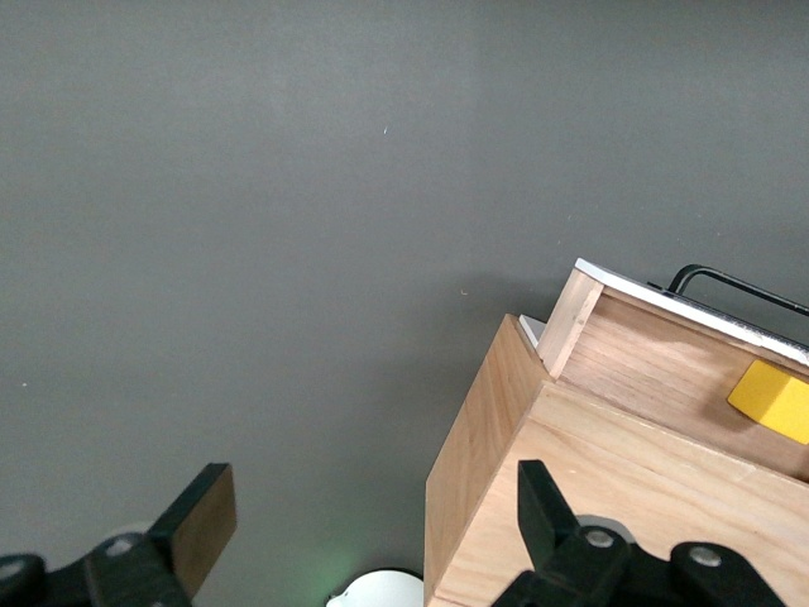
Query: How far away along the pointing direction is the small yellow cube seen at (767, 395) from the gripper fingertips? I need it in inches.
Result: 10.1
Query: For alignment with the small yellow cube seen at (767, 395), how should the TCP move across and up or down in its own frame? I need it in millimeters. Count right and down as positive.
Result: (322, 35)
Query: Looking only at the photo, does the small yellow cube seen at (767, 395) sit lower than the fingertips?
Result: no
